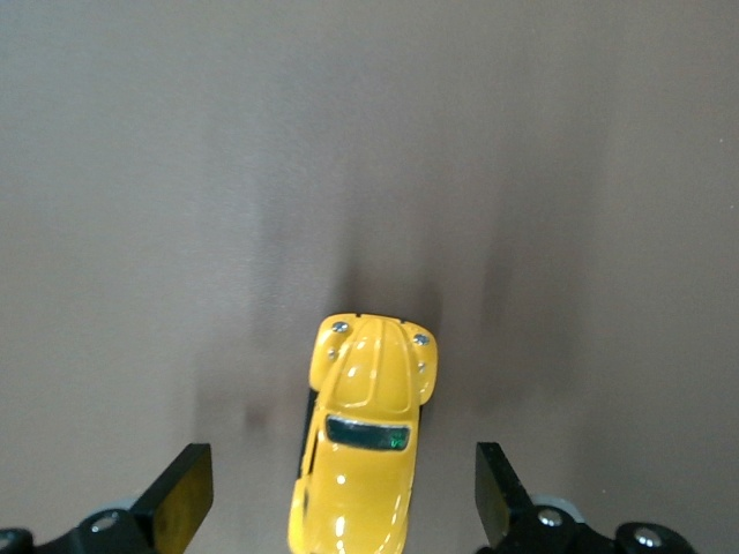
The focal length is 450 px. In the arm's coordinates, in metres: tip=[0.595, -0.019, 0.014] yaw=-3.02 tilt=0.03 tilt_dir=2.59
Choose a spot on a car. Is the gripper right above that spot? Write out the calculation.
Car: pixel (360, 438)
Spot straight below the gripper: (345, 451)
Gap right in the picture ~ 0.006 m
Gap up in the picture ~ 0.010 m
Picture right, in the arm's axes = (cos(yaw), sin(yaw)) = (cos(-3.02), sin(-3.02)) = (-0.993, -0.121)
Picture up, in the arm's axes = (-sin(yaw), cos(yaw)) = (0.121, -0.993)
Move = gap right * picture right + gap up * picture up = 0.006 * (-0.993, -0.121) + 0.010 * (0.121, -0.993) = (-0.005, -0.011) m
Goal = tip + move = (0.595, -0.019) + (-0.005, -0.011) = (0.590, -0.030) m
Distance to move = sqrt((-0.005)**2 + (-0.011)**2) = 0.012 m
Lined up (within 0.02 m)? 0.012 < 0.02, so yes
